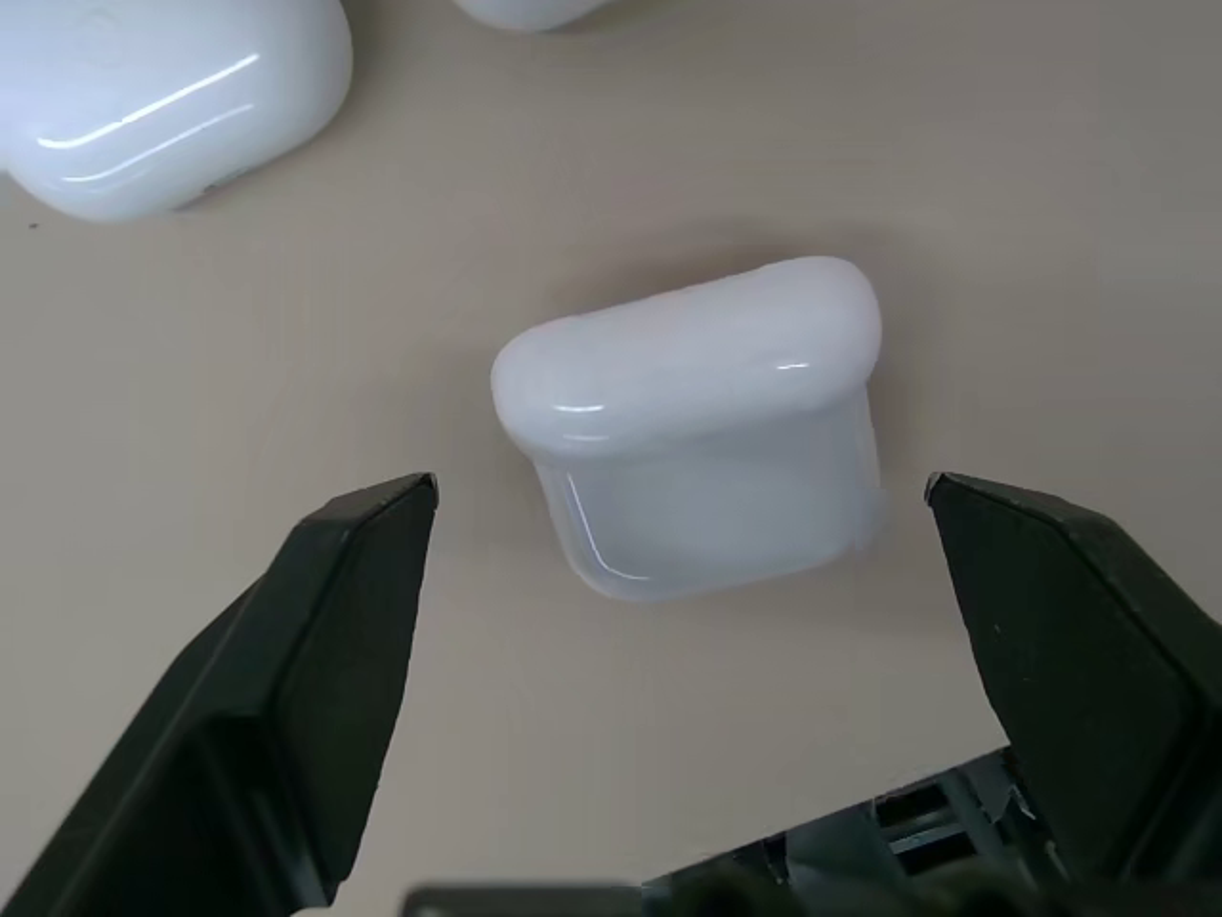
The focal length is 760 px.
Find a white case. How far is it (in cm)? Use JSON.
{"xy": [697, 425], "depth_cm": 9.6}
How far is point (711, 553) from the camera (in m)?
0.11
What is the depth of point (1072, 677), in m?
0.07
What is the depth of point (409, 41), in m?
0.10
